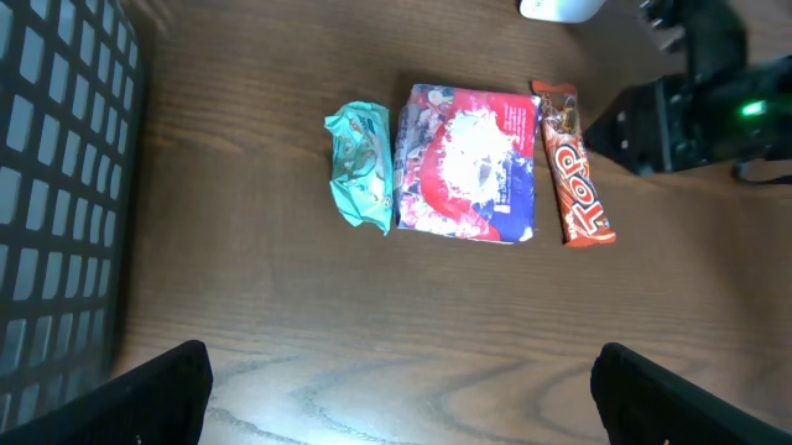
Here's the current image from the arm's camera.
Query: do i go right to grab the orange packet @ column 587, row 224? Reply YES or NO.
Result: YES
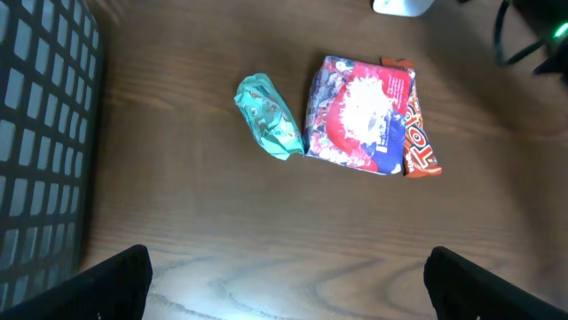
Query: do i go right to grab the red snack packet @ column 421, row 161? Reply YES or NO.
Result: YES
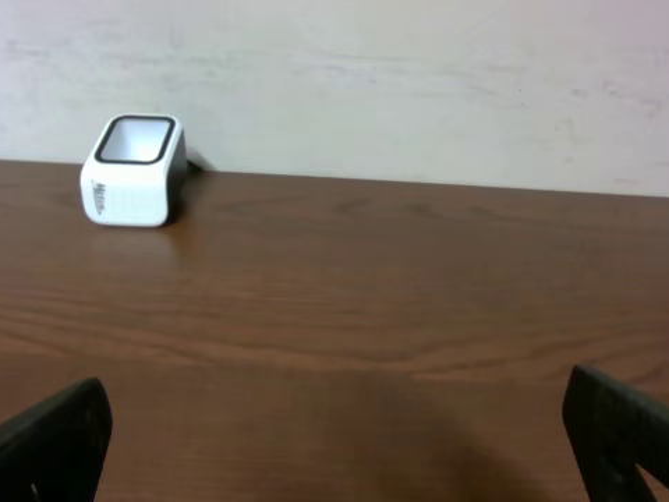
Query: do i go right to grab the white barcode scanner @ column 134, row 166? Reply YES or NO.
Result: NO
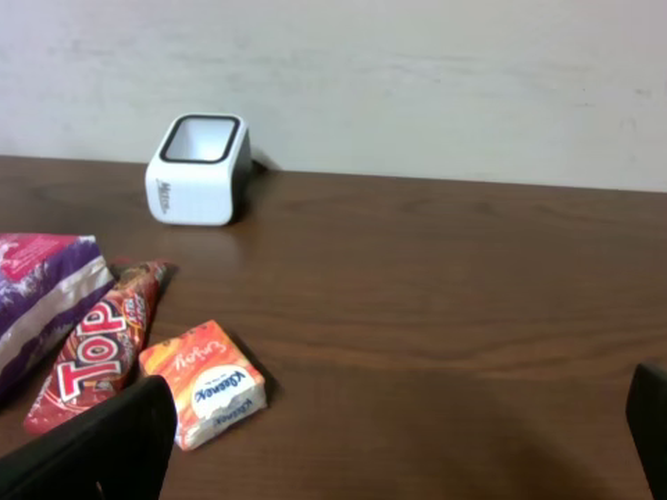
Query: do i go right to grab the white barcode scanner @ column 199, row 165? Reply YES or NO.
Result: NO
